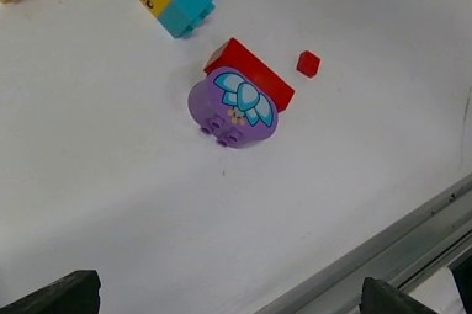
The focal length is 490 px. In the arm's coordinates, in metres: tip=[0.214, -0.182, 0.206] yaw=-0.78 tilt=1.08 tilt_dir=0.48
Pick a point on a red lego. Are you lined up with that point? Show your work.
Red lego: pixel (234, 54)
Spot straight below the gripper: (87, 284)
Gap right in the image ~ 0.088 m
Gap up in the image ~ 0.166 m
Image right, in the arm's axes = (cos(yaw), sin(yaw)) = (cos(-0.78), sin(-0.78)) = (0.711, -0.703)
Image up, in the arm's axes = (-sin(yaw), cos(yaw)) = (0.703, 0.711)
Move = gap right * image right + gap up * image up = 0.088 * (0.711, -0.703) + 0.166 * (0.703, 0.711) = (0.179, 0.056) m
Target = tip + move = (0.214, -0.182) + (0.179, 0.056) = (0.393, -0.126) m
Length of the move = sqrt(0.179**2 + 0.056**2) = 0.188 m
Lined up (within 0.02 m)? 0.188 >= 0.02, so no
